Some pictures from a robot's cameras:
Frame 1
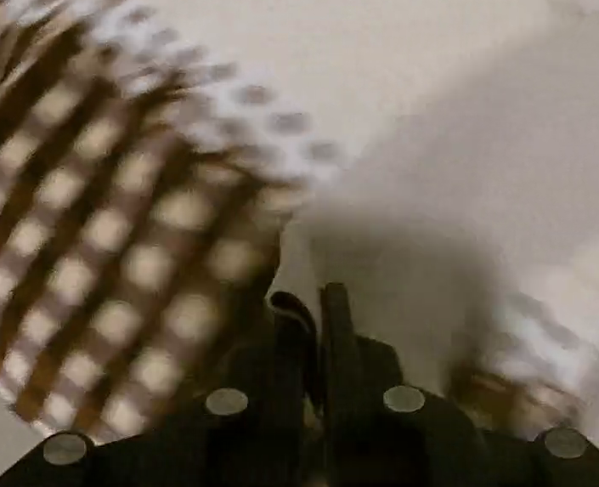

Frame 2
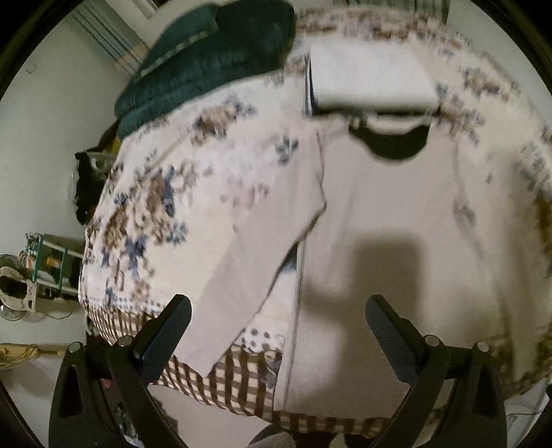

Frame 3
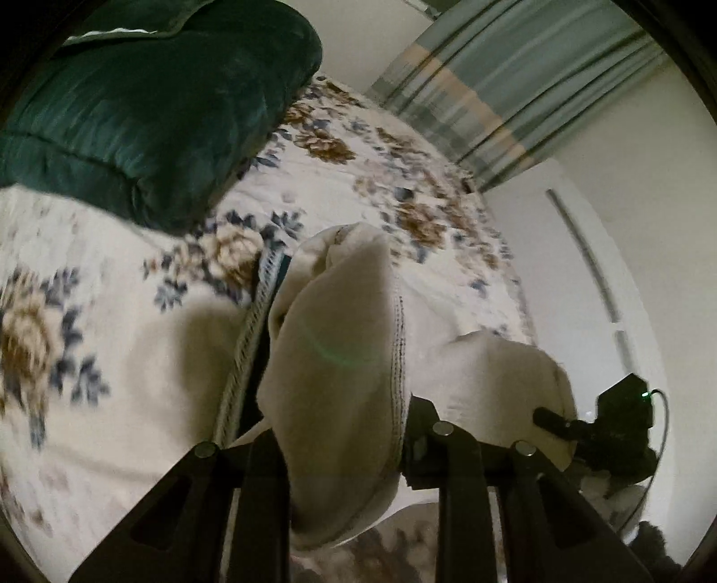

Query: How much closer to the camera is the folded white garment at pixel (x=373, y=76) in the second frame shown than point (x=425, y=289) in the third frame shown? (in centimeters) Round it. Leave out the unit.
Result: 20
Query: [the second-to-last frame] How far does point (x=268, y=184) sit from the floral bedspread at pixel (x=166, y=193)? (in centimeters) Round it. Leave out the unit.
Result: 26
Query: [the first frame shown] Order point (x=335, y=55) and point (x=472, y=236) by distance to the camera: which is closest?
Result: point (x=472, y=236)
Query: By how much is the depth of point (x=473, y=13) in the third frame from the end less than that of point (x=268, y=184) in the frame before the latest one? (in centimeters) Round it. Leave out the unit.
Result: 12
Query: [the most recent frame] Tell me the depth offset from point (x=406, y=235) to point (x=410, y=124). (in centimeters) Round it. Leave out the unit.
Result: 48
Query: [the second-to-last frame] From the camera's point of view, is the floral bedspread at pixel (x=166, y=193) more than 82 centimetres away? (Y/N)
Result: N.
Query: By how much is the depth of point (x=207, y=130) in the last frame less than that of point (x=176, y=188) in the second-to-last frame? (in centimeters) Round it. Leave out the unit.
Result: 22
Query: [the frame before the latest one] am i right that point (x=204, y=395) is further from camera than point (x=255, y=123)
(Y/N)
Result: N.
